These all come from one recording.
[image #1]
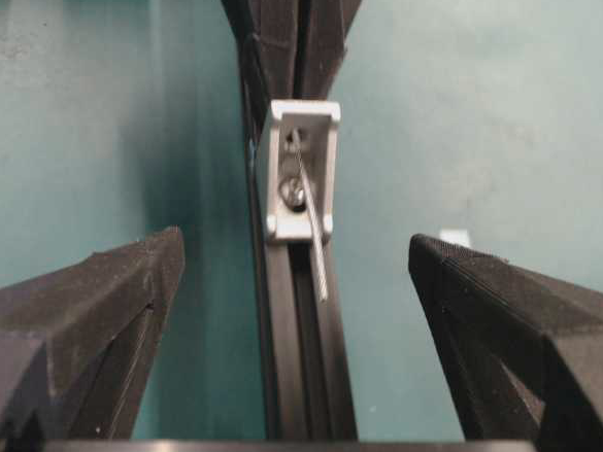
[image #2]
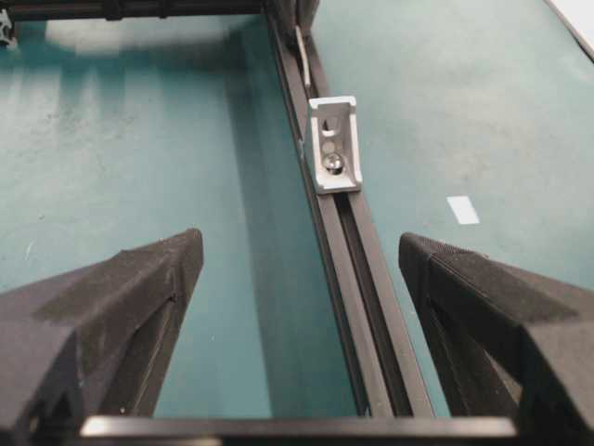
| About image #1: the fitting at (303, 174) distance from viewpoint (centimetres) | 18.7 |
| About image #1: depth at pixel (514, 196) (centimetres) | 25.8 |
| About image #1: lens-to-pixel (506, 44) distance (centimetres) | 30.3 |
